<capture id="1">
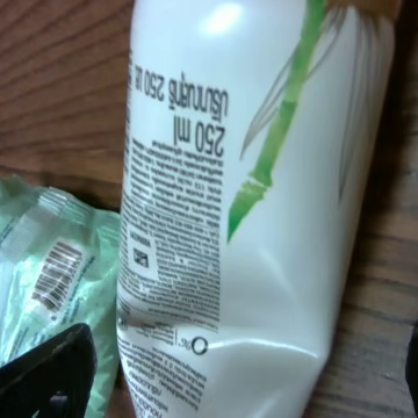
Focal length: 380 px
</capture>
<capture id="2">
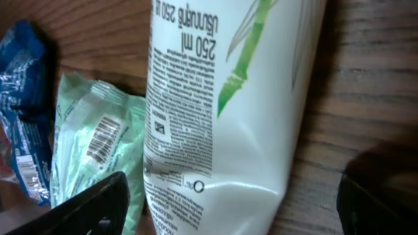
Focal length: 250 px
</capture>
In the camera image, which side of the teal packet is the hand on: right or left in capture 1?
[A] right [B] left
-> A
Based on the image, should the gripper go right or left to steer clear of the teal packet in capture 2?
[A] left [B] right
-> B
